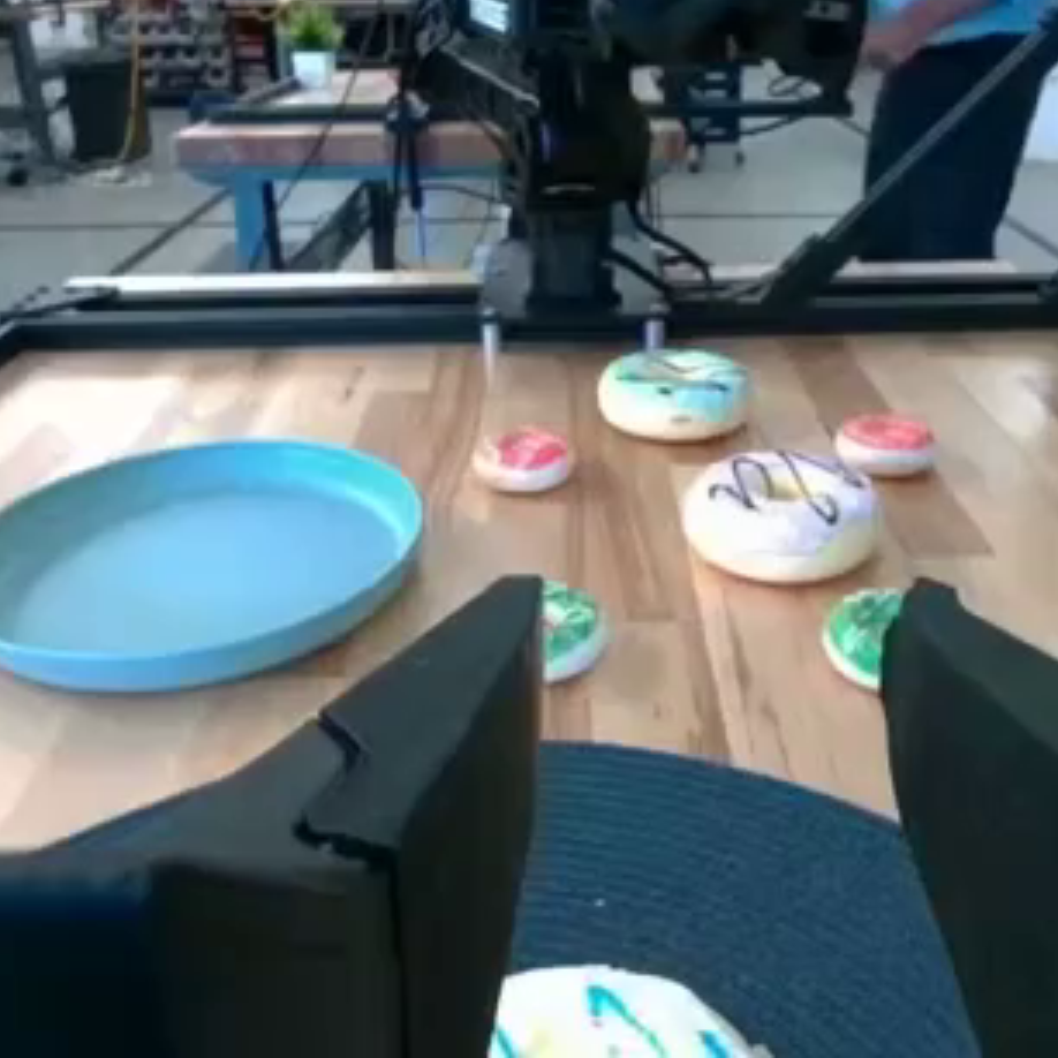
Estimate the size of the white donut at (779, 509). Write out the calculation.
Real span: about 8.0 cm
Opposite edges: (686, 518), (876, 518)
Apparent span = 876 - 686 = 190 px
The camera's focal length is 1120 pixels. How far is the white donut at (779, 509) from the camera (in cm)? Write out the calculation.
Depth = focal length * real span / apparent span = 1120 * 8.0 / 190 = 47.2 cm
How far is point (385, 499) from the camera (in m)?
0.51
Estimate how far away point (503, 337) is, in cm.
74.5
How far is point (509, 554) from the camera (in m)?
0.49
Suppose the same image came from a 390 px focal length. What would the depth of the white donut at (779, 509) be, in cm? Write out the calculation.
Depth = focal length * real span / apparent span = 390 * 8.0 / 190 = 16.4 cm
